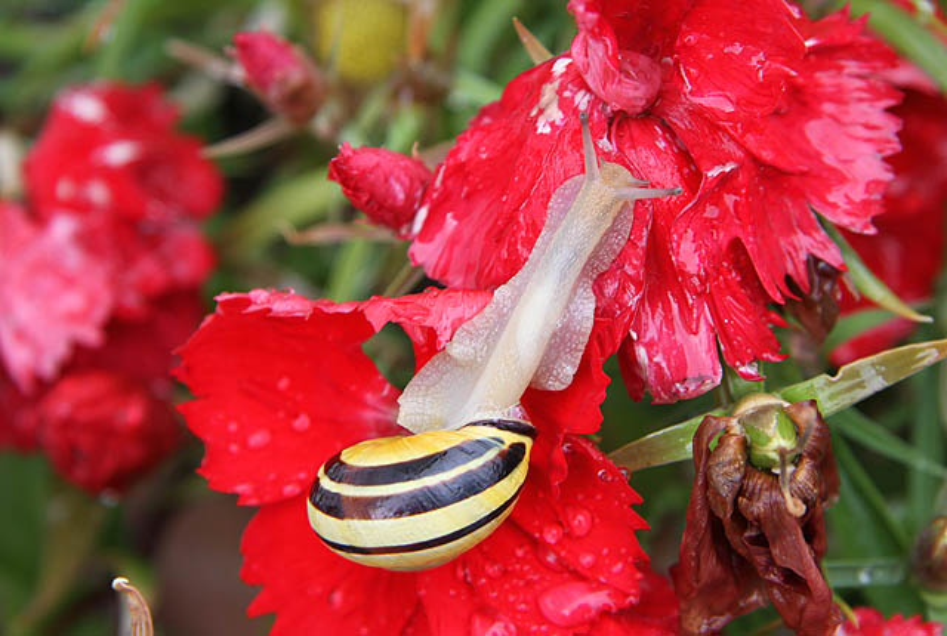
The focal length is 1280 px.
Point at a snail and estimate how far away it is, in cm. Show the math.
Position in the image: (481, 395)
Opposite edges: (366, 564), (628, 173)
Span in the image = sqrt((628 - 366)^2 + (564 - 173)^2) = 471 px
True span ≈ 4.3 cm
Depth = focal length * true span / span in the image = 1280 * 4.3 / 471 = 11.7 cm
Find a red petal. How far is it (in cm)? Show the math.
Position in the image: (280, 392)
Opposite edges: (207, 478), (351, 311)
Span in the image = sqrt((351 - 207)^2 + (478 - 311)^2) = 221 px
True span ≈ 2.2 cm
Depth = focal length * true span / span in the image = 1280 * 2.2 / 221 = 12.7 cm
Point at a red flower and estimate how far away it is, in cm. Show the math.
Position in the image: (119, 157)
Opposite edges: (37, 141), (221, 181)
Span in the image = sqrt((221 - 37)^2 + (181 - 141)^2) = 188 px
True span ≈ 2.9 cm
Depth = focal length * true span / span in the image = 1280 * 2.9 / 188 = 19.7 cm
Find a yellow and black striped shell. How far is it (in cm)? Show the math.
Position in the image: (420, 494)
Opposite edges: (314, 527), (527, 459)
Span in the image = sqrt((527 - 314)^2 + (527 - 459)^2) = 224 px
True span ≈ 1.9 cm
Depth = focal length * true span / span in the image = 1280 * 1.9 / 224 = 10.9 cm
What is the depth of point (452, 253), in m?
0.122
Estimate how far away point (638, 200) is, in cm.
11.8
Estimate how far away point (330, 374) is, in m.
0.129
